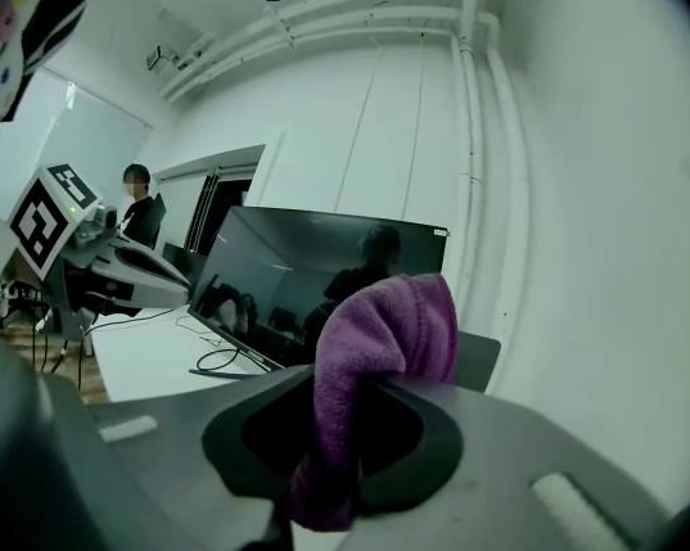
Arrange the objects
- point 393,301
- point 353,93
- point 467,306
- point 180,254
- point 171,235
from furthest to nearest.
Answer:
1. point 171,235
2. point 180,254
3. point 353,93
4. point 467,306
5. point 393,301

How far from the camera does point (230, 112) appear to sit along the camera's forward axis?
129.2cm

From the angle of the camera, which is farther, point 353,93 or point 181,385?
point 353,93

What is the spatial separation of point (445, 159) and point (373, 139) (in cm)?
36.4

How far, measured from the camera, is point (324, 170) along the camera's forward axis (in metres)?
0.908

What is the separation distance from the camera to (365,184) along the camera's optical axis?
0.836 m

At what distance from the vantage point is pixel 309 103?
1007 mm

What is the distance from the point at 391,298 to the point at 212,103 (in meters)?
2.835

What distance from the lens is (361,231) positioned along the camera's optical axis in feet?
1.307

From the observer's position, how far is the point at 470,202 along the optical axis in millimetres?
616

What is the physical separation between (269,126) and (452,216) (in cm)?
129.5

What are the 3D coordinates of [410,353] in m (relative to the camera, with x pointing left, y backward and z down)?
(-0.036, -0.102, 0.044)

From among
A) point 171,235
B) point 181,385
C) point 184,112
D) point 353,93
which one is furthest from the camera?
point 184,112

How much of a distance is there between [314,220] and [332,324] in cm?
37.7

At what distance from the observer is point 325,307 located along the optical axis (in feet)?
1.241

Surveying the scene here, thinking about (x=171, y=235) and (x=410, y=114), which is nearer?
(x=410, y=114)

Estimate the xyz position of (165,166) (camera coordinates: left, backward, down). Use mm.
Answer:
(2115, -1579, -1284)

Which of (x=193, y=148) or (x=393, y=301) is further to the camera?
(x=193, y=148)

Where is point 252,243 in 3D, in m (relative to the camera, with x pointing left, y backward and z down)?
(0.247, -0.484, -0.085)

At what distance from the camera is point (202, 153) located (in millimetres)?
1310

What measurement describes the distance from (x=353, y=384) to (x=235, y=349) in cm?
64.7

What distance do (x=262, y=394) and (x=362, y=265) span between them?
0.327 meters

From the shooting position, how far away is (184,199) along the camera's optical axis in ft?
4.985
